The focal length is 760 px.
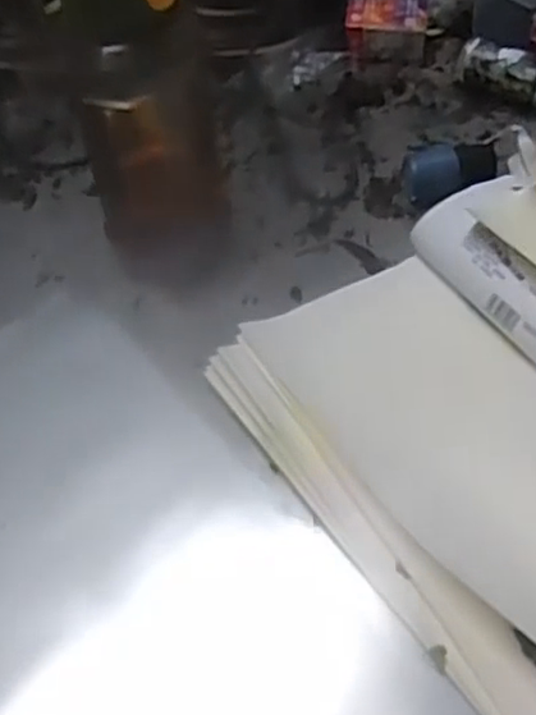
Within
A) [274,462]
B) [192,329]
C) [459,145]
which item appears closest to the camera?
[274,462]

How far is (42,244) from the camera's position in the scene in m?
0.636

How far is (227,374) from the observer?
52.6 centimetres

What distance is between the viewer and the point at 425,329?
0.547m

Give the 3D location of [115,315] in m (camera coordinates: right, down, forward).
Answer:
(-0.113, -0.031, 0.578)

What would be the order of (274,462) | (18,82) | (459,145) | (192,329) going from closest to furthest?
(274,462) → (192,329) → (459,145) → (18,82)

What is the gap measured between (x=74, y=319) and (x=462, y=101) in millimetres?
386

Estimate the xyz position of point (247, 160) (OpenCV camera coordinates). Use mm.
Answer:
(-18, -176, 699)

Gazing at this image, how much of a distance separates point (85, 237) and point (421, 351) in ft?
0.976

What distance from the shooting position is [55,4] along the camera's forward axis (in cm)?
48.7

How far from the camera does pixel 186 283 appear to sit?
1.953 ft

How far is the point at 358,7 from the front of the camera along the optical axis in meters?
0.740

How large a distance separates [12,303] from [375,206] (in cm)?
30.1

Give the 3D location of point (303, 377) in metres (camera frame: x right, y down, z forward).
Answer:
(0.025, 0.015, 0.531)

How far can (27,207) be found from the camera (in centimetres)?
65.7

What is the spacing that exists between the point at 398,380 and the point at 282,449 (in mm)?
103

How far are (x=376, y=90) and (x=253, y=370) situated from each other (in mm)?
336

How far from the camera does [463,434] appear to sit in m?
0.513

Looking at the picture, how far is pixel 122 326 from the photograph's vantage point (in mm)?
568

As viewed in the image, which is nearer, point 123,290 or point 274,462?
point 274,462

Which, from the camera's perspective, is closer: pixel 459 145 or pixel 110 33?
pixel 110 33

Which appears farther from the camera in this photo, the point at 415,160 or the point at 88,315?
the point at 415,160

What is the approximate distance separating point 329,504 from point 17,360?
24.8cm
